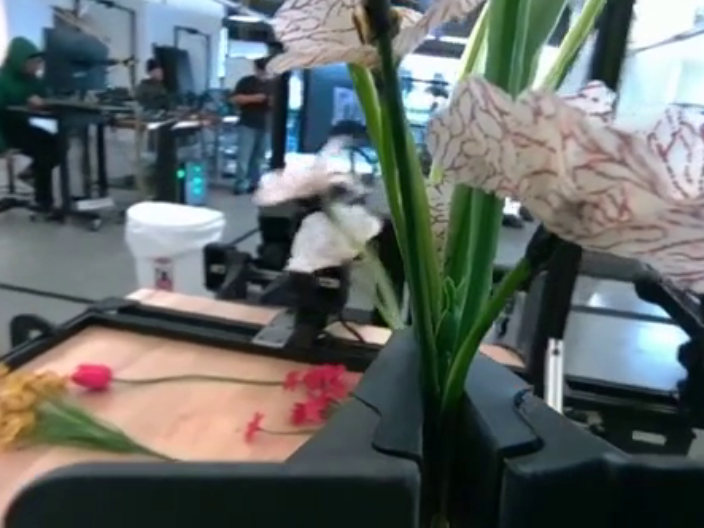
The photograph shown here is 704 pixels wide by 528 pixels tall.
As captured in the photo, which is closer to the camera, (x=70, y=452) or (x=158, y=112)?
(x=70, y=452)

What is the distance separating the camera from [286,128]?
52.91 inches

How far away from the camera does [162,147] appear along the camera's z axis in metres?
4.03

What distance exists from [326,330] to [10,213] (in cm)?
485.7

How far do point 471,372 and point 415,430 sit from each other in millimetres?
21

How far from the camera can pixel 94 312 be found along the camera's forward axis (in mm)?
906

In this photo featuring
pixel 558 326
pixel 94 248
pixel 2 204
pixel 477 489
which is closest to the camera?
pixel 477 489

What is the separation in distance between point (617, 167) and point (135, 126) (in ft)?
16.21

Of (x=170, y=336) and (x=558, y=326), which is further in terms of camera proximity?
(x=170, y=336)

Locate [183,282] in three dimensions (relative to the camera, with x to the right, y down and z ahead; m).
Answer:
(-0.847, 0.093, 2.653)

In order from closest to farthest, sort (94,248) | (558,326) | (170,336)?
(558,326) < (170,336) < (94,248)

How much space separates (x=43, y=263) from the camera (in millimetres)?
3651

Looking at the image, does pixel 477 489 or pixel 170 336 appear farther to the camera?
pixel 170 336

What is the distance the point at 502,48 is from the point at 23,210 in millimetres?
5625

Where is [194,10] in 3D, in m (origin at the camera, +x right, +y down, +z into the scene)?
(-1.446, -2.340, 4.843)

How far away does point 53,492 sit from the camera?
0.117ft

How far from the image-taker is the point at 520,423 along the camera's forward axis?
6.4 cm

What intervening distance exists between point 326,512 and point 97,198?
5.19 m

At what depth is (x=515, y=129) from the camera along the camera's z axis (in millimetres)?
73

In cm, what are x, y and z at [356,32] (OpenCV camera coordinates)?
(0.1, -4.1, 9.1)

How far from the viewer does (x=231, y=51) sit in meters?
4.92

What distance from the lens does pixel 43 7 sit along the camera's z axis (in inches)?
186.48

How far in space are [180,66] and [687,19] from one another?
428.4cm
